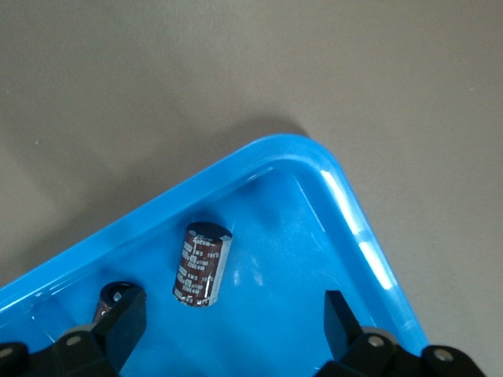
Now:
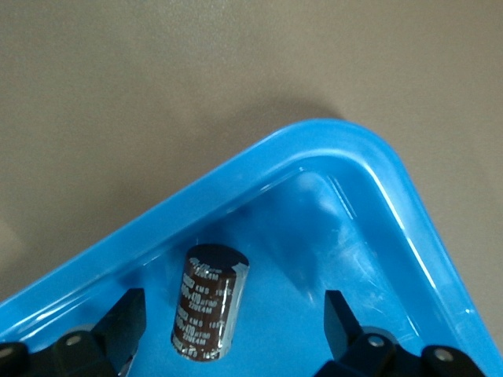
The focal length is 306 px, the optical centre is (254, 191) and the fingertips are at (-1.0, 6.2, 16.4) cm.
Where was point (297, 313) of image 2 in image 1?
[268, 275]
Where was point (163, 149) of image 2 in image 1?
[170, 149]
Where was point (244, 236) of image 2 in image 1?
[229, 216]
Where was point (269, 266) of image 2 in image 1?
[247, 239]
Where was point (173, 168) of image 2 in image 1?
[176, 164]
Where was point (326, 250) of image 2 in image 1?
[291, 229]
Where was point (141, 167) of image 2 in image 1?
[152, 162]
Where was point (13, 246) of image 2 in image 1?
[54, 218]
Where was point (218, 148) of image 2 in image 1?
[211, 150]
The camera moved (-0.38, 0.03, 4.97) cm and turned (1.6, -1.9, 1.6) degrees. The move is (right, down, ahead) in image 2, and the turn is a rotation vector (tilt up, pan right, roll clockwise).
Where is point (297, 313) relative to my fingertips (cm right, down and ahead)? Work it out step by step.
Match in image 1: (268, 275)
Lens distortion: small
With the camera's turn undone = (268, 275) rotated by (-1.6, 1.9, -1.6) degrees = (281, 284)
Shift in y = 284 - 313 = -29 px
Pixels from centre = 284 - 191 = 93 px
Depth = (focal length * move down - pixels from centre * move ahead) / shift = (306 * 0.03 - 93 * 4.97) / (-29) = (9.18 - 462.21) / (-29) = -453.03 / (-29) = 15.6 cm
Right of the camera = (x - centre x) * depth / focal length = (297 - 254) * 15.6 / 306 = 2.2 cm
Down from the camera = (y - centre y) * depth / focal length = (313 - 191) * 15.6 / 306 = 6.2 cm
Offset = (right, down, depth) - fingertips = (2.2, 6.2, 15.6) - (-1.0, 6.2, 16.4) = (3.2, 0.0, -0.8) cm
Between the fingers? maybe
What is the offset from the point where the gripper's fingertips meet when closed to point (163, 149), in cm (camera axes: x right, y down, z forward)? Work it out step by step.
Match in image 1: (170, 149)
Lens distortion: small
With the camera's turn undone = (170, 149) rotated by (-1.6, 1.9, -1.6) degrees = (180, 160)
Shift in x = 180 - 163 = 17 px
Pixels from centre = 180 - 254 = -74 px
Depth = (focal length * move right - pixels from centre * move ahead) / shift = (306 * (-0.38) - (-74) * 4.97) / 17 = (-116.28 - (-367.78)) / 17 = 251.5 / 17 = 14.8 cm
Right of the camera = (x - centre x) * depth / focal length = (163 - 254) * 14.8 / 306 = -4.4 cm
Down from the camera = (y - centre y) * depth / focal length = (149 - 191) * 14.8 / 306 = -2.0 cm
Offset = (right, down, depth) - fingertips = (-4.4, -2.0, 14.8) - (-1.0, 6.2, 16.4) = (-3.4, -8.2, -1.6) cm
Between the fingers? no
